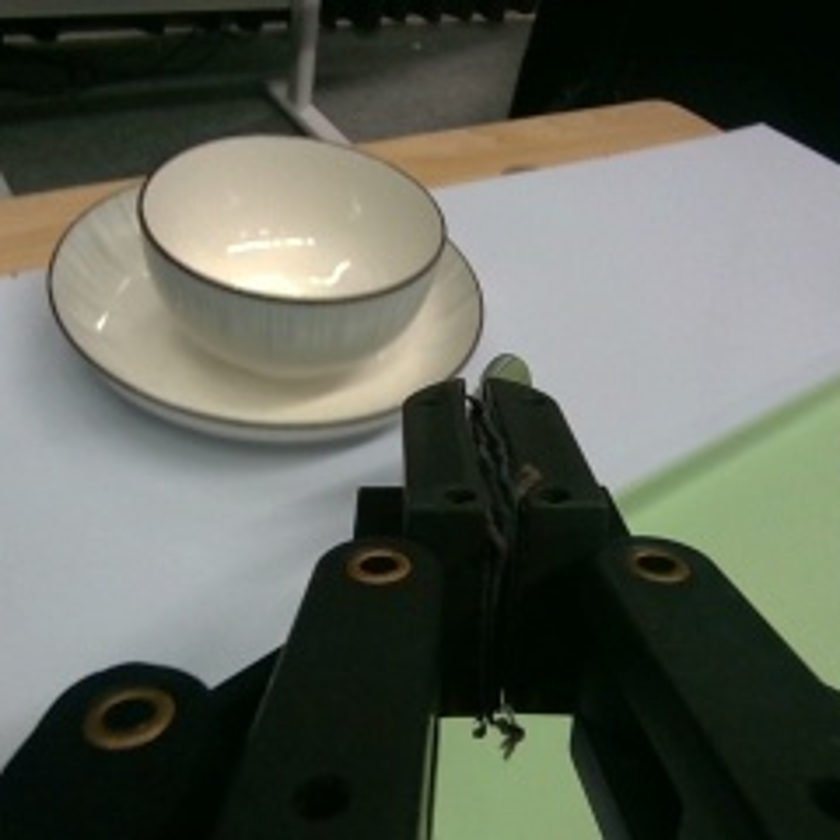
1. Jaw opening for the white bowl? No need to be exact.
about 11 cm
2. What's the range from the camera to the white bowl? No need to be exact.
about 33 cm
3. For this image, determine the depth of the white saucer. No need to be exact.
about 31 cm
